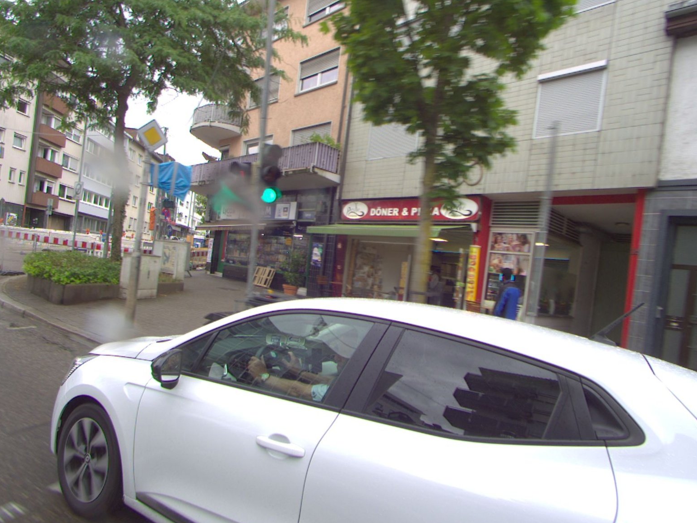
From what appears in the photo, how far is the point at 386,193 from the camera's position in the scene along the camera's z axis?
14296mm

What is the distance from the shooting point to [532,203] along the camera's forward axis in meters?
11.8

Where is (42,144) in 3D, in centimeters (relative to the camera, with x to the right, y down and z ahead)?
(-2820, -1035, 4072)

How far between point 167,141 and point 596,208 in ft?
31.7

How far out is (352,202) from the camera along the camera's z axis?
51.3ft

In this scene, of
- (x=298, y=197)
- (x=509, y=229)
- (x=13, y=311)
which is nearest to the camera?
(x=13, y=311)

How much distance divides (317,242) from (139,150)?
5520 centimetres

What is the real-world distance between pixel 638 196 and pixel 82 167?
169 ft

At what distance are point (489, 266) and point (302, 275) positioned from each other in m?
6.32

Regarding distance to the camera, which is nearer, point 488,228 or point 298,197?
point 488,228

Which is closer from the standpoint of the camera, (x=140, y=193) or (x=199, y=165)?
(x=199, y=165)

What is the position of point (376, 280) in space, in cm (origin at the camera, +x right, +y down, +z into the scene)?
(91, 61, 1495)

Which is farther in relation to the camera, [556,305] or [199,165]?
[199,165]

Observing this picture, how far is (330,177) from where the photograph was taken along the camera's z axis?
15.6 meters

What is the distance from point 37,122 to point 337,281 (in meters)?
38.5

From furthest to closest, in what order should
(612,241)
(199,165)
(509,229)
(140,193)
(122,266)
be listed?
(140,193), (199,165), (612,241), (509,229), (122,266)

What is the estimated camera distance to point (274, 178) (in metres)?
6.39

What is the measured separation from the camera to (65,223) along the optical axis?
46359mm

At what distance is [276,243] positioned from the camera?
61.8 ft

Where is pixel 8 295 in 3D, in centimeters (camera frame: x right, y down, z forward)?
(-722, 69, 929)

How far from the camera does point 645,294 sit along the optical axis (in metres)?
9.29

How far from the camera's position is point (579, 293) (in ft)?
44.1

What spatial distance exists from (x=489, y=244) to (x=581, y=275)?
333 centimetres
